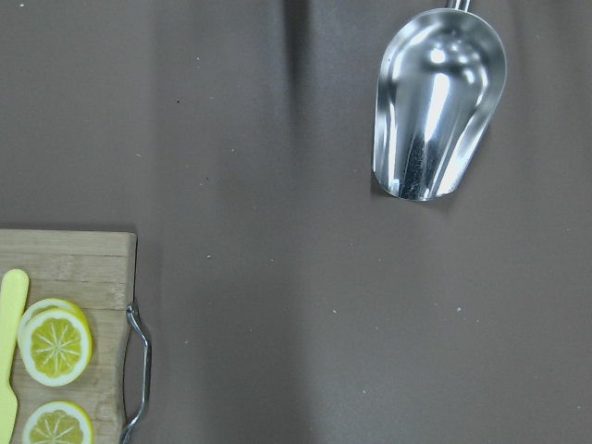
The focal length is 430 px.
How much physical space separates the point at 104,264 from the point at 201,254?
80 mm

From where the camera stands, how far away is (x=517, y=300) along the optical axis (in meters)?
0.354

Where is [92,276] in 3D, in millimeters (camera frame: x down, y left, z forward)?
(47, 172, 360)

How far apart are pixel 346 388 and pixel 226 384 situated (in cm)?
10.1

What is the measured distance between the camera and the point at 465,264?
14.16 inches

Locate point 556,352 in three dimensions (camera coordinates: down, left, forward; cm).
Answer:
(10.8, -21.2, 34.8)

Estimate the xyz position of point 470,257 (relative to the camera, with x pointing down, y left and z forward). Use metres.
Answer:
(0.031, -0.146, 0.360)

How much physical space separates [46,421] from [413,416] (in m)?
0.299

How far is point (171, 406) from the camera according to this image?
0.363 m

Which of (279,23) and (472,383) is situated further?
(279,23)

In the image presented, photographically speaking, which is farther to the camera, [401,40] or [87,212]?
[87,212]

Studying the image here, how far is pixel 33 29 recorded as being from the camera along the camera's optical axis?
404mm

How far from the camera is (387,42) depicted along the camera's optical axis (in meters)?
0.382

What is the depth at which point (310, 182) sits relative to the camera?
37.4 cm

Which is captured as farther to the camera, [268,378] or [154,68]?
[154,68]

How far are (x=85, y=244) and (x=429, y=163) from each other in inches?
11.67

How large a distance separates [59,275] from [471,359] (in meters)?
0.351

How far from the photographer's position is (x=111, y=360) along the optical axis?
35.3cm

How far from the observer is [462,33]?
0.339m

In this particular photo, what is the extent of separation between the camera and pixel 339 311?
0.362 meters

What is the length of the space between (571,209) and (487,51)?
149 mm
